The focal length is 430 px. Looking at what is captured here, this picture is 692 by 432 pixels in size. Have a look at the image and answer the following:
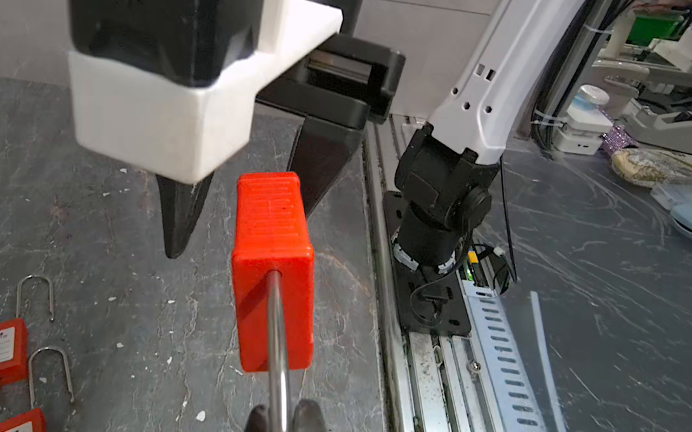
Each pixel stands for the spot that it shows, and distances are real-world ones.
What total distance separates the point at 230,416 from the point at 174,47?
0.336m

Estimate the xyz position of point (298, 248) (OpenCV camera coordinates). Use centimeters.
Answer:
(-1.2, 0.7, 10.5)

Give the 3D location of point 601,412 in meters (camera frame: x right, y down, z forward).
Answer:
(0.221, 0.162, 0.425)

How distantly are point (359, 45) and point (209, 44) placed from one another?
0.290 feet

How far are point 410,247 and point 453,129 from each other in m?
0.135

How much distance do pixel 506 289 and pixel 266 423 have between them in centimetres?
46.8

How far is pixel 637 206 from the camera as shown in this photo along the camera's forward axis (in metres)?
0.683

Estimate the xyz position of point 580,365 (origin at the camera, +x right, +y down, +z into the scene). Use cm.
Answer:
(22.1, 13.3, 45.9)

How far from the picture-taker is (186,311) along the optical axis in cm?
40.2

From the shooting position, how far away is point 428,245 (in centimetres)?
46.6

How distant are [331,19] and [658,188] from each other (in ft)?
2.401

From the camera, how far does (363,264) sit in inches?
19.53

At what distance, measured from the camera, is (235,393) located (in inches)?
14.09

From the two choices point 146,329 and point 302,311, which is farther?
point 146,329

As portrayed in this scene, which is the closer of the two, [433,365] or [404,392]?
[404,392]

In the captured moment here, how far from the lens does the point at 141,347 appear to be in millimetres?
366

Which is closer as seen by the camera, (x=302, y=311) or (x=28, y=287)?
(x=302, y=311)

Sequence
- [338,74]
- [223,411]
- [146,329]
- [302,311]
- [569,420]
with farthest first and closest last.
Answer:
[569,420], [146,329], [223,411], [338,74], [302,311]

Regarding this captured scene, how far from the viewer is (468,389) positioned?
0.408 metres

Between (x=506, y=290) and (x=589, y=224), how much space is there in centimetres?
20.1

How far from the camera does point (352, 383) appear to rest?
39.0cm

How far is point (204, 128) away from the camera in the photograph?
0.248ft

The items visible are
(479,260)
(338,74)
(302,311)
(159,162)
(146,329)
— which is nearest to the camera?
(159,162)
